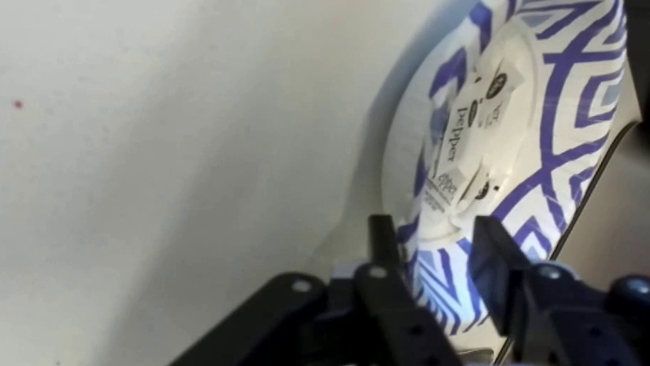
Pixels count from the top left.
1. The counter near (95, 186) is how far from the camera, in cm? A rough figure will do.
Its depth is about 12 centimetres.
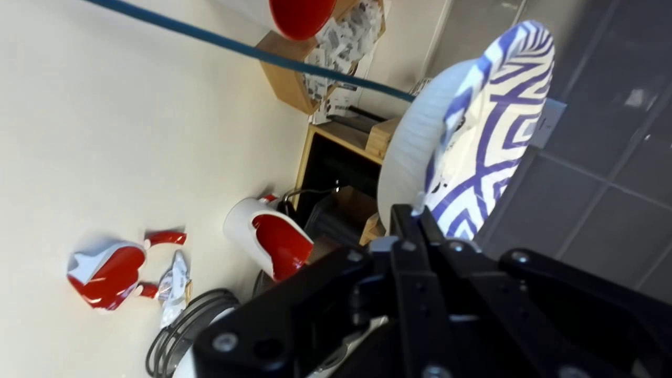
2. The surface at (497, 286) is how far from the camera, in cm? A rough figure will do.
Its depth is about 10 centimetres.
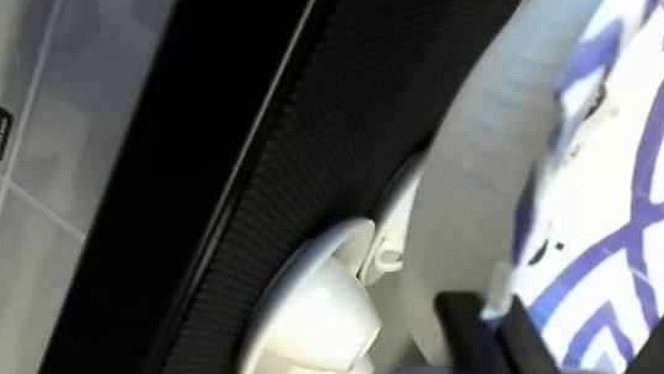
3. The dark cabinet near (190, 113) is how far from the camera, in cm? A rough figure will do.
Its depth is about 33 centimetres.
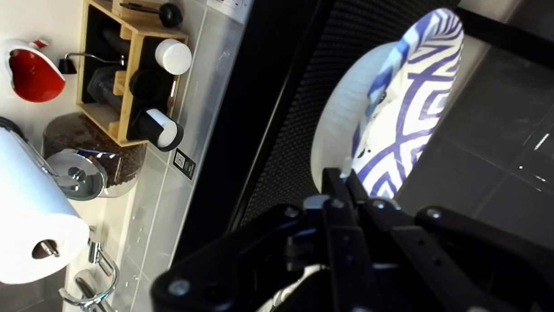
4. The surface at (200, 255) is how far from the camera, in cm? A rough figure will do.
Its depth is about 10 centimetres.
